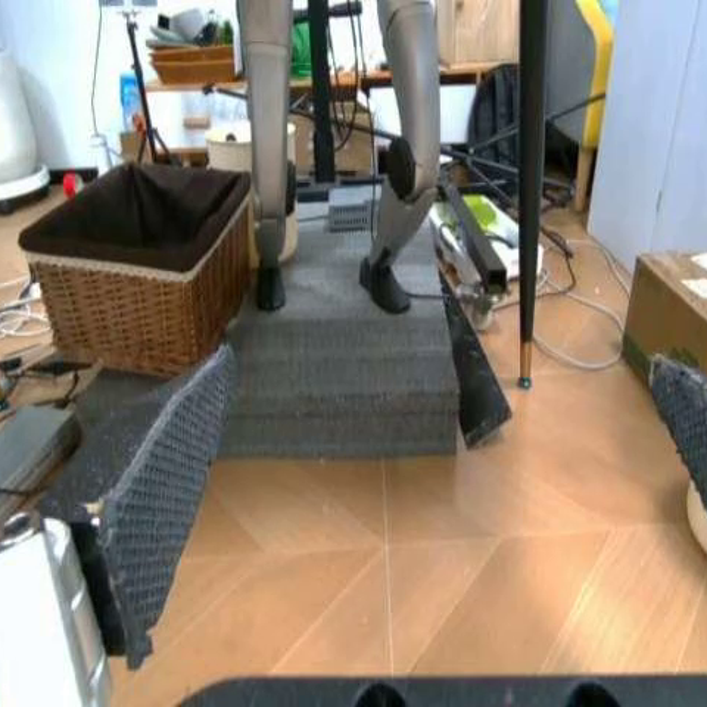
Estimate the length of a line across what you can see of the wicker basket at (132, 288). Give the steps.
Real size ≈ 49.0 cm
Endpoints: (131, 371), (136, 163)
Apparent size = √((136 - 131)² + (371 - 163)²) = 208 px
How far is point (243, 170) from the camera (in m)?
1.352
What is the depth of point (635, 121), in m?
1.588
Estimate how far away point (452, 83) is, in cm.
234.6
